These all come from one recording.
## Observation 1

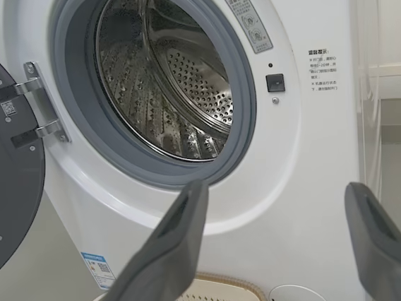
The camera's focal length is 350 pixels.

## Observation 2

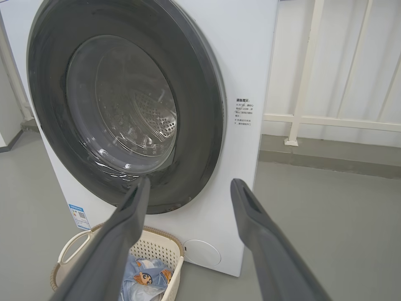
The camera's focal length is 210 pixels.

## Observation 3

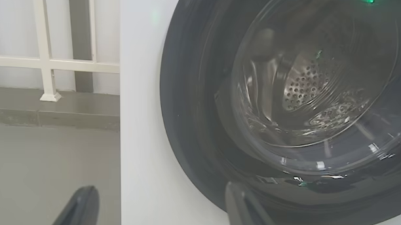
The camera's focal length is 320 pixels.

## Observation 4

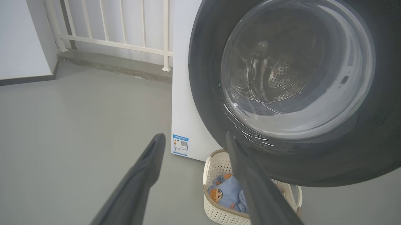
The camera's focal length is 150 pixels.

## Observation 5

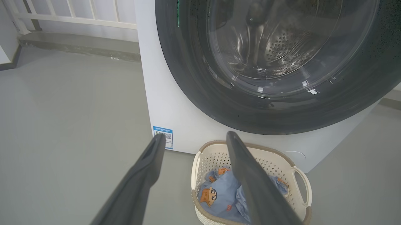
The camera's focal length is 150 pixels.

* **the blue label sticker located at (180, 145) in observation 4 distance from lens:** 64.1cm
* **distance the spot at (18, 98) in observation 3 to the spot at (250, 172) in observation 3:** 103.8cm
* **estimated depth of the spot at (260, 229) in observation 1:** 50.6cm
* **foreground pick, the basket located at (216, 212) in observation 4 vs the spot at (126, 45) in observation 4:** the basket located at (216, 212) in observation 4
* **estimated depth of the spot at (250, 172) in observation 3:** 49.3cm
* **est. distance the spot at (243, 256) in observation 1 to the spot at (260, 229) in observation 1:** 7.2cm
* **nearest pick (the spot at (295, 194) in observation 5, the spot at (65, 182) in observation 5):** the spot at (295, 194) in observation 5
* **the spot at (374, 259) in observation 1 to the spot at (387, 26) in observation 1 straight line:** 119.4cm
